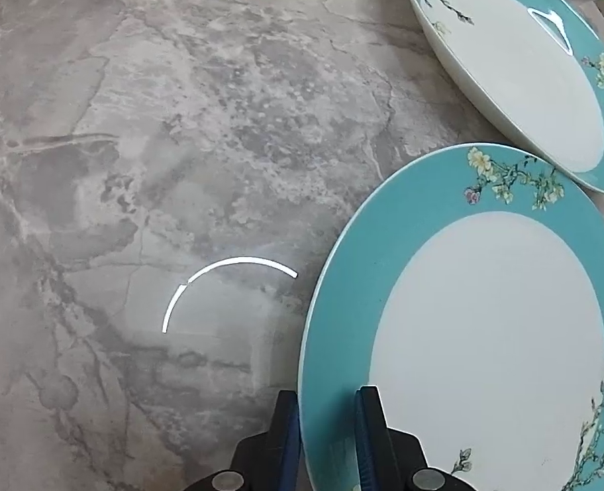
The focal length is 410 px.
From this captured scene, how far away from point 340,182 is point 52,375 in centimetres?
13.9

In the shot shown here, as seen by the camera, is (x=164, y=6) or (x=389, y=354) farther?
(x=164, y=6)

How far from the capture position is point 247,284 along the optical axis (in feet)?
0.50

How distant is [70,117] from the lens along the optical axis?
0.497ft

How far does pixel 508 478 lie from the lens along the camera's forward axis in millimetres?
152

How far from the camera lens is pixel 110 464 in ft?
0.39

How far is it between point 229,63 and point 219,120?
0.111 feet

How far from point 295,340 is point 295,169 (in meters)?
0.07

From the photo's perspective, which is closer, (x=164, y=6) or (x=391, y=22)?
(x=164, y=6)

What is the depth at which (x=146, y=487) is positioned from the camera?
0.393ft

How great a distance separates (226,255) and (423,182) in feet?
0.28

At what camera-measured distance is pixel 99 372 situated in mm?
128

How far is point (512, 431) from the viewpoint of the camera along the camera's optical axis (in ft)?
0.52

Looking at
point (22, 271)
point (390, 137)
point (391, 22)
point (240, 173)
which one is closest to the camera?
point (22, 271)

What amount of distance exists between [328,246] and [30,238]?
120 mm

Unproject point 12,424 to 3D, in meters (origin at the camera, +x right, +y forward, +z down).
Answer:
(-0.109, 0.112, 0.061)

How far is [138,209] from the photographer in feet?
0.49

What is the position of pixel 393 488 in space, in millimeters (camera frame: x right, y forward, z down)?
(18, 72, 49)

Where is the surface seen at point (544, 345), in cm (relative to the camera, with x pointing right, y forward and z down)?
(12.3, 17.7, 4.8)

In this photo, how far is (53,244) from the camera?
13.6 centimetres

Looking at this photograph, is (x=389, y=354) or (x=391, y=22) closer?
(x=389, y=354)

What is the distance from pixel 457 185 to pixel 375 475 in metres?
0.14

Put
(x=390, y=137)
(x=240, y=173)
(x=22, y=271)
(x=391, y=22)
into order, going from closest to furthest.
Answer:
1. (x=22, y=271)
2. (x=240, y=173)
3. (x=390, y=137)
4. (x=391, y=22)
